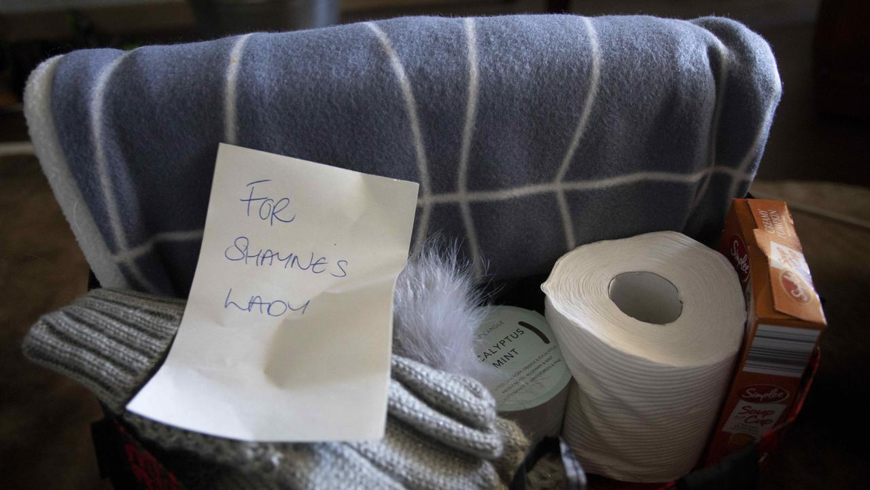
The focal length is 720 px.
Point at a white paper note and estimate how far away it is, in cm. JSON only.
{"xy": [289, 304], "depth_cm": 37.3}
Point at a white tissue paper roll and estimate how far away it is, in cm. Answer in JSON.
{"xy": [644, 350], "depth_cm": 37.0}
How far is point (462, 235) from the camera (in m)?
0.427
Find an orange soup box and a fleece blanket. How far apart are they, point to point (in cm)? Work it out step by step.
Orange soup box: pixel (767, 322), depth ≈ 35.2 cm
Fleece blanket: pixel (422, 120), depth ≈ 38.6 cm
Gap across the image ≈ 19.9 cm
Depth gap = 38.6 - 35.2 = 3.4 cm
Distance = √(gap across the image² + depth gap²) = √(19.9² + 3.4²) = 20.2 cm
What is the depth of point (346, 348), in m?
0.352
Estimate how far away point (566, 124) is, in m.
0.399
